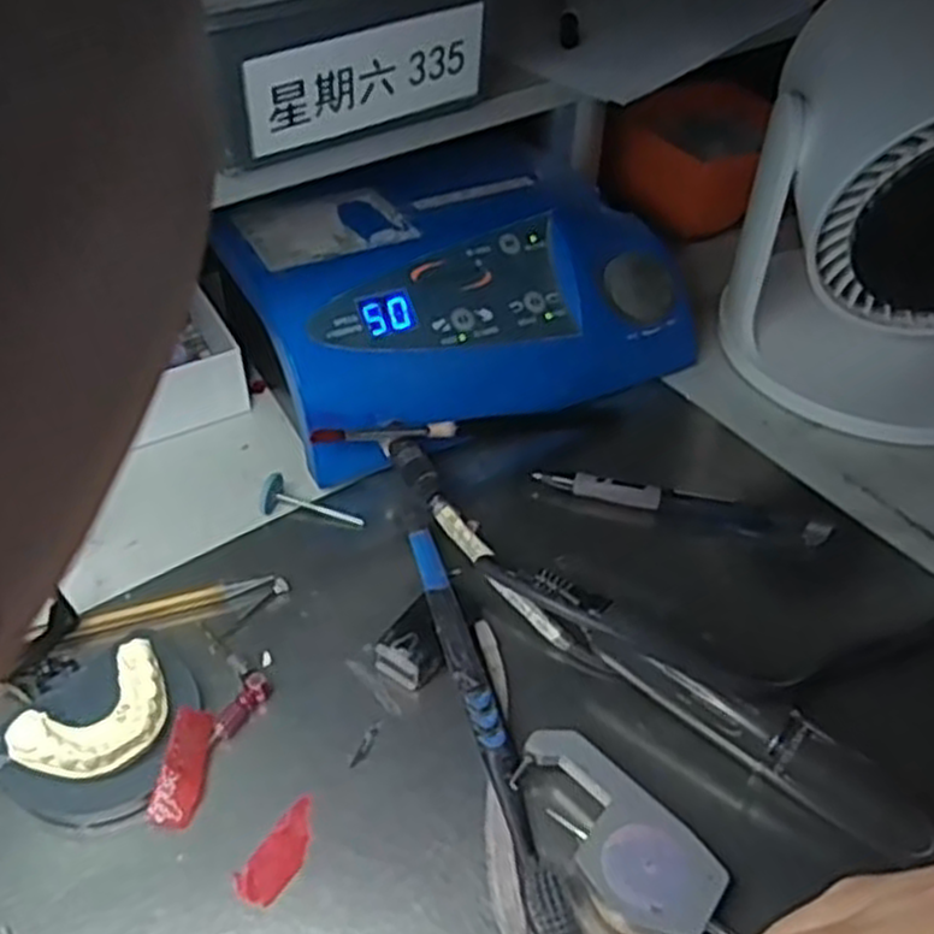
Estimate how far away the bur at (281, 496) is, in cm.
42.0
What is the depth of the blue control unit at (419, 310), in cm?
49.4
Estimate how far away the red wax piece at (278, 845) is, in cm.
30.9
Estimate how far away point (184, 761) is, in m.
0.322
